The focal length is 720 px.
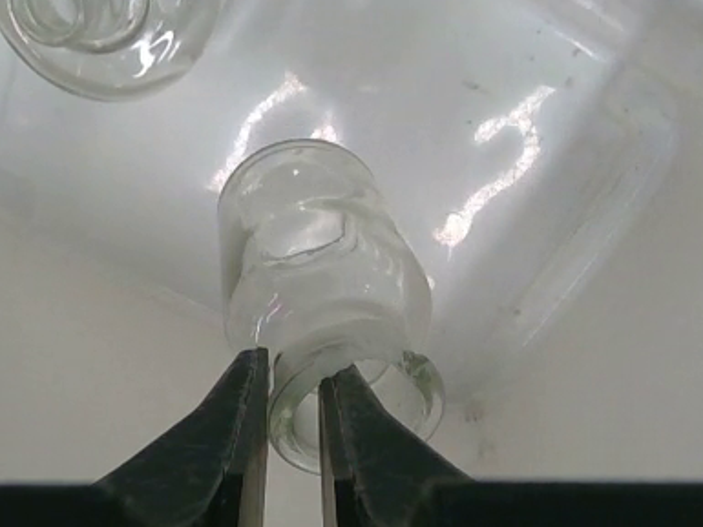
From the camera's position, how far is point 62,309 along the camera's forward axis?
342 millimetres

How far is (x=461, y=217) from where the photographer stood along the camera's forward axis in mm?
325

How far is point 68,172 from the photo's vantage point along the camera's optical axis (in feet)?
1.033

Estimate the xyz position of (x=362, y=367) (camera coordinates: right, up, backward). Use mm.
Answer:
(2, -21, -143)

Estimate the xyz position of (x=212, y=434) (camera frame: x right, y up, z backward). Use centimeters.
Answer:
(-1.9, -2.3, -9.4)

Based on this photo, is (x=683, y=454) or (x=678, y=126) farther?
(x=678, y=126)

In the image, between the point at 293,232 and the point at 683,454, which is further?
the point at 683,454

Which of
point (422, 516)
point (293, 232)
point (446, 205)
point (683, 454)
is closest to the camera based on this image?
point (422, 516)

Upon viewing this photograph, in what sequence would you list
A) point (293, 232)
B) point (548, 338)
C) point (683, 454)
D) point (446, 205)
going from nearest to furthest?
1. point (293, 232)
2. point (683, 454)
3. point (446, 205)
4. point (548, 338)

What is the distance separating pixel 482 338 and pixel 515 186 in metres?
0.079

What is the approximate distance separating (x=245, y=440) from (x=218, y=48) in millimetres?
230

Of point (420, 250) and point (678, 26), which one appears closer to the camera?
point (678, 26)

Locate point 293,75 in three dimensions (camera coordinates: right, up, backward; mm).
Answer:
(-24, 77, -296)

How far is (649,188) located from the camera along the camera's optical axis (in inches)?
12.53

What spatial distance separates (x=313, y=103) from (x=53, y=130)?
0.374 ft

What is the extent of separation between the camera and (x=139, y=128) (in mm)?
306

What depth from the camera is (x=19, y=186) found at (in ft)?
1.044

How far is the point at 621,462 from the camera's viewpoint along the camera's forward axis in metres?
0.265

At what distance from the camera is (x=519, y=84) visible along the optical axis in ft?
0.977

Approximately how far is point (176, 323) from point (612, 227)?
0.687 feet

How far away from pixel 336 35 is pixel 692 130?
153 millimetres

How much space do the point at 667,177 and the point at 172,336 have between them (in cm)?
23.9

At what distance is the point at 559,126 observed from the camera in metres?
0.306
